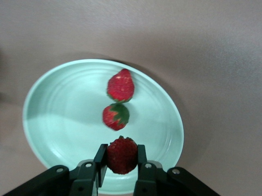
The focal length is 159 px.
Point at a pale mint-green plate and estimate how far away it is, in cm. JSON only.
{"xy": [62, 114], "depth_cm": 21.5}
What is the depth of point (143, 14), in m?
0.162
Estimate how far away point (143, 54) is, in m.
0.178
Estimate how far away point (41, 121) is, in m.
0.210
